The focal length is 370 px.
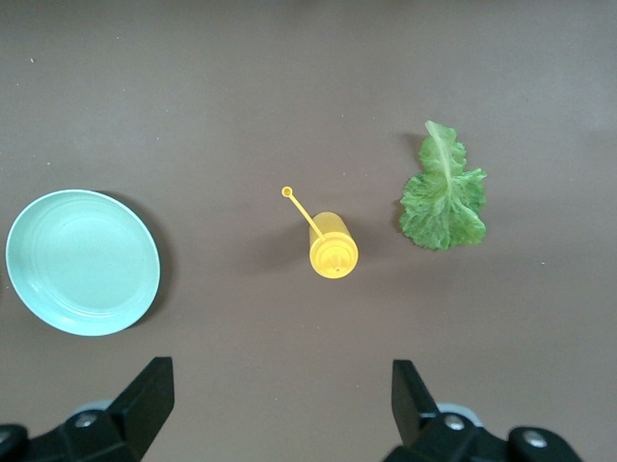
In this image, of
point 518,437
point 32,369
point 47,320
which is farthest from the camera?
point 32,369

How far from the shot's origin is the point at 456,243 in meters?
0.499

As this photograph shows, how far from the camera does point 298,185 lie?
48.9 centimetres

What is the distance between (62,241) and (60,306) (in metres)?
0.093

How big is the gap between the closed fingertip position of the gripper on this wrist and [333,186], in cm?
34.9

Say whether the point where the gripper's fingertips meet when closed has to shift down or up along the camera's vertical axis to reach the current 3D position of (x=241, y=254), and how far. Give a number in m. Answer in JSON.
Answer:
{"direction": "up", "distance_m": 0.030}

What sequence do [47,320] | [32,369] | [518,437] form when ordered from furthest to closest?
[32,369] > [47,320] > [518,437]

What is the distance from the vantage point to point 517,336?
533 millimetres

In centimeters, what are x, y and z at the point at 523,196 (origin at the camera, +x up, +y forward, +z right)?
(4.8, 49.4, 28.3)

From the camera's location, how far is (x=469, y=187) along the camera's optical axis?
0.487 meters

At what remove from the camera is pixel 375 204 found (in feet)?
1.624

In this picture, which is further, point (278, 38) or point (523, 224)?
point (523, 224)

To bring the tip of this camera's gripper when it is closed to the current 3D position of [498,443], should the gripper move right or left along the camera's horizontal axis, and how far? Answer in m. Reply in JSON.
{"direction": "right", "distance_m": 0.063}

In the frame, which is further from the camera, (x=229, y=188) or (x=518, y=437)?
(x=229, y=188)

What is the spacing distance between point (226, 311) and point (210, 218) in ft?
0.434

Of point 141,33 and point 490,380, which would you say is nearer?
point 141,33

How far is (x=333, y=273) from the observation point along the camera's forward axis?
36.1 cm

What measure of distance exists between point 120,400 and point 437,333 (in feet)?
1.603

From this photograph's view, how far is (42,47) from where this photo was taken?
1.493ft

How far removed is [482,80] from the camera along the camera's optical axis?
0.465 metres

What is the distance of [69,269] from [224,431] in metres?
0.326

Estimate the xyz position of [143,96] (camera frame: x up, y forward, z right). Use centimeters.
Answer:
(17.1, 46.6, -21.1)

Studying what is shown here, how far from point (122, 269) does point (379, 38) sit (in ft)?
1.468

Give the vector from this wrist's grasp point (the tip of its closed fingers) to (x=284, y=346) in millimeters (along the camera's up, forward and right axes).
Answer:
(-105, 371, -26)

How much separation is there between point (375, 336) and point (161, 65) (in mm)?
457

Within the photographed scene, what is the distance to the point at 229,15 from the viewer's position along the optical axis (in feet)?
1.471

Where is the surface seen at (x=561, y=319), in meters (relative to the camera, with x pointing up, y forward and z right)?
(-0.124, 0.528, 0.358)
